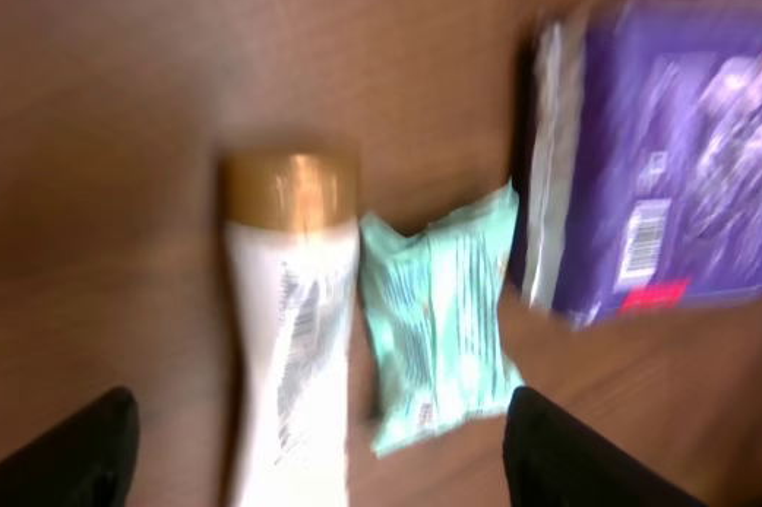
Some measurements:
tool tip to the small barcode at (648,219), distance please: about 0.167 meters
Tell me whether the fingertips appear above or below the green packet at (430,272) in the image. below
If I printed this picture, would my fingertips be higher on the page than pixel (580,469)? yes
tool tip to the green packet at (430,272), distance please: about 0.109 meters
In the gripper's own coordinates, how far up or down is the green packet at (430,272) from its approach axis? down by 0.022 meters
